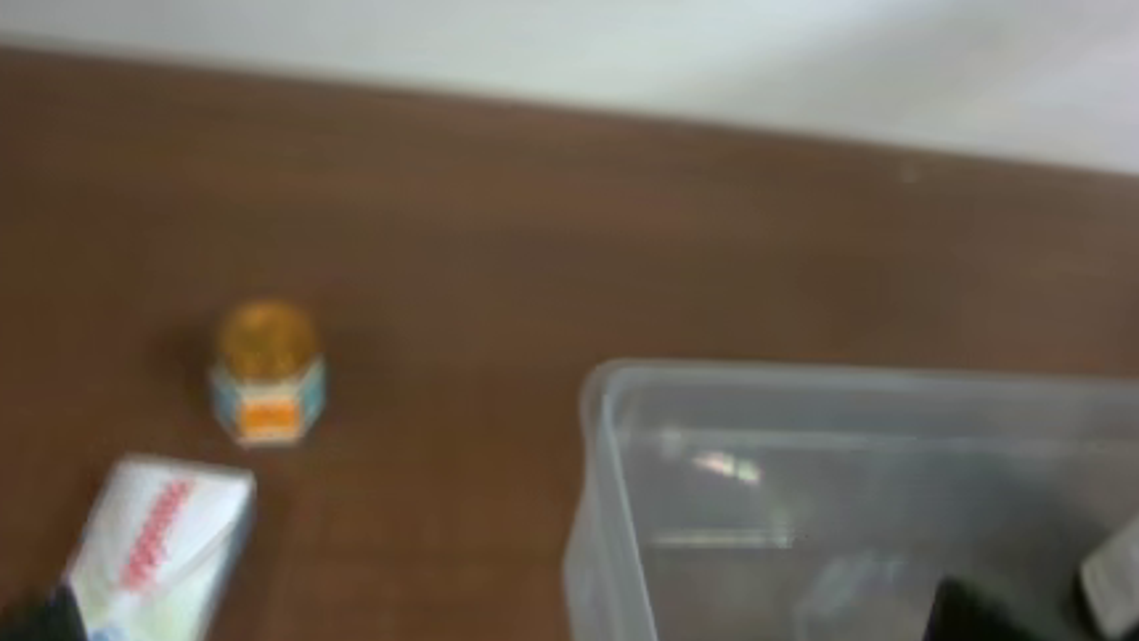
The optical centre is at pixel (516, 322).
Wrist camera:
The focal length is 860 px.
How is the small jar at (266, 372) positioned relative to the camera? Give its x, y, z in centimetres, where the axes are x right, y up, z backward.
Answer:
[-9.9, -2.0, -34.1]
